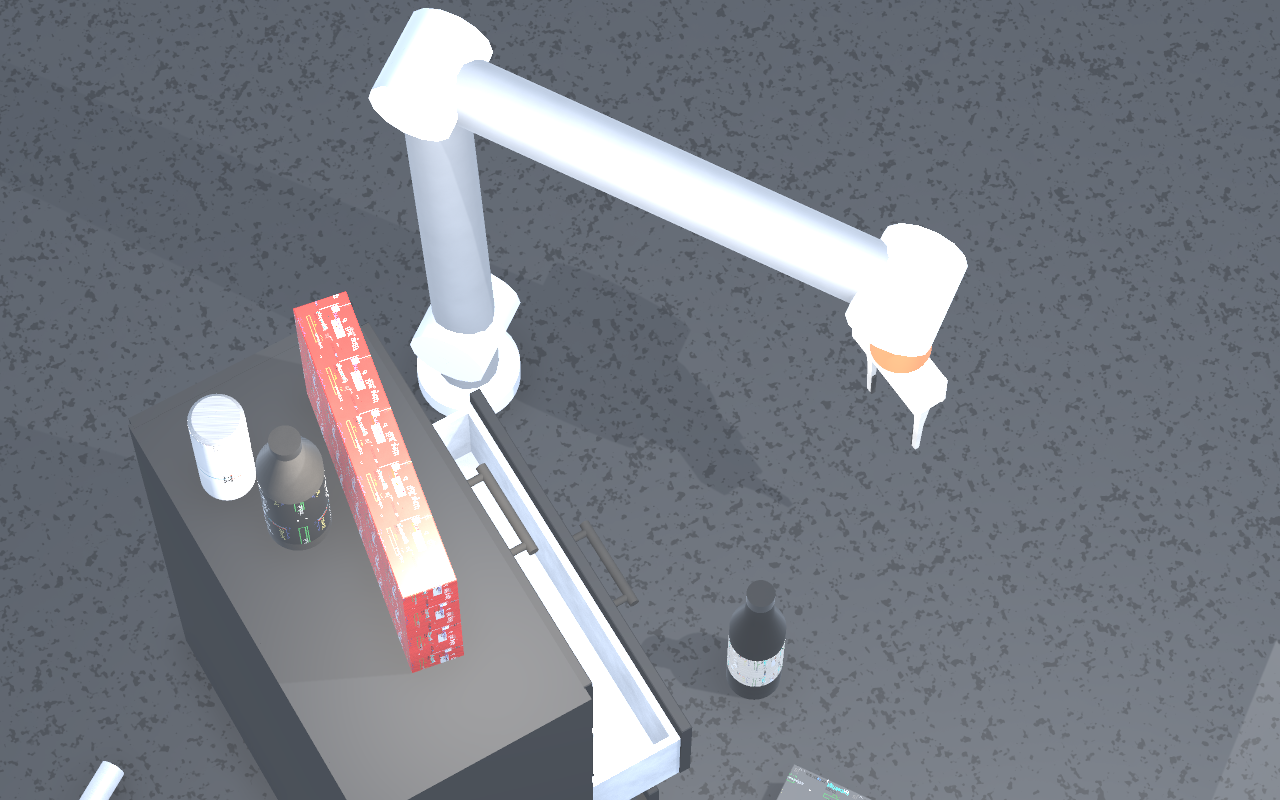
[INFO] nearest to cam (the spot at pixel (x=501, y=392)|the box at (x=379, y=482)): box at (x=379, y=482)
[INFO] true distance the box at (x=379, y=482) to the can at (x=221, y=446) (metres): 0.17
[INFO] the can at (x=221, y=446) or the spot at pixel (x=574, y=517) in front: can at (x=221, y=446)
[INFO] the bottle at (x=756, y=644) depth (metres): 4.08
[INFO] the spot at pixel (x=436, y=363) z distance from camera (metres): 4.26
